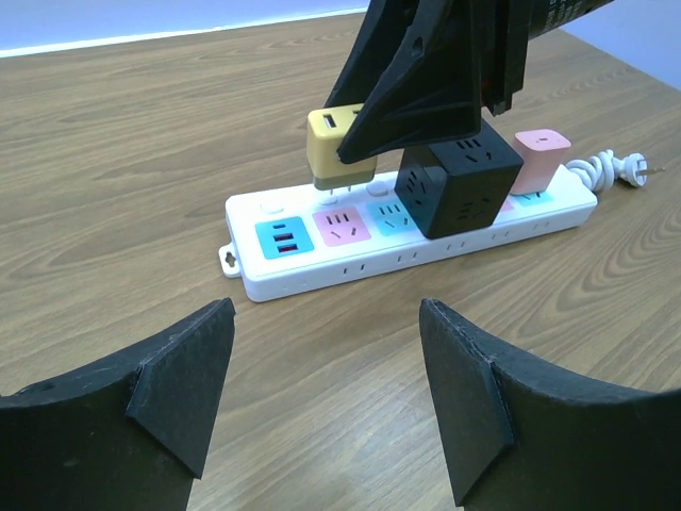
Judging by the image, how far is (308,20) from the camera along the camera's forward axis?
23.11 inches

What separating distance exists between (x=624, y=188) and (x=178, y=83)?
47.6 centimetres

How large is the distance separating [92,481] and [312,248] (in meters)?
0.22

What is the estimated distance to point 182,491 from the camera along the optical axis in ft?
0.34

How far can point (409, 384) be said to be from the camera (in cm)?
25.6

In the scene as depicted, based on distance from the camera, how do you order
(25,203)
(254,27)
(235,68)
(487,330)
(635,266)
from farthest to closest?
(254,27) > (235,68) > (635,266) > (25,203) > (487,330)

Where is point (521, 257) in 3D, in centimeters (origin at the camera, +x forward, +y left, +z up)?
(33.8, -14.5, 0.4)

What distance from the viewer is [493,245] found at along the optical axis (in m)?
0.33

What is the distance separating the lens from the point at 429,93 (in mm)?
213

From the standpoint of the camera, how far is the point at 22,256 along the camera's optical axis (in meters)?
0.28

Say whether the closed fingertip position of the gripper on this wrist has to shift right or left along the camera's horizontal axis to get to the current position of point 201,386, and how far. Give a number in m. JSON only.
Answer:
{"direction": "left", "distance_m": 0.034}

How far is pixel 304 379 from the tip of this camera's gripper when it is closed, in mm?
116

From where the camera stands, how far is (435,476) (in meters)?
0.22

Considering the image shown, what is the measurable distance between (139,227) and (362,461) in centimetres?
22.7

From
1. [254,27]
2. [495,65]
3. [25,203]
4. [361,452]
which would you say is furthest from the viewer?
[254,27]

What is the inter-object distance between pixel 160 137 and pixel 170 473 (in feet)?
1.15

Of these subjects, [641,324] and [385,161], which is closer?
[641,324]

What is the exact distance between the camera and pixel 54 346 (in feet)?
0.80

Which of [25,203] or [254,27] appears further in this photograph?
[254,27]

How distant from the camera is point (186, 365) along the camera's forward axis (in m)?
0.11

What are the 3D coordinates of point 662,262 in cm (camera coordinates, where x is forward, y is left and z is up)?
(35.5, -27.5, -0.1)

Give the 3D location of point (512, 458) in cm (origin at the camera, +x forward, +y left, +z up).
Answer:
(7.3, -3.0, -3.5)

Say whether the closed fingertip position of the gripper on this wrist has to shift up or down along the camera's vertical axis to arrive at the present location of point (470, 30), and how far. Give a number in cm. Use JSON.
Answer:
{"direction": "up", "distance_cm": 11.4}

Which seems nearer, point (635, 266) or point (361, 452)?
point (361, 452)

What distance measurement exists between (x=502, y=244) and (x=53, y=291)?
33.0 cm

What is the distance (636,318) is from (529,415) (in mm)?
312

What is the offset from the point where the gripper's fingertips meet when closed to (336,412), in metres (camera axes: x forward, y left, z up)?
(0.091, -0.002, -0.071)
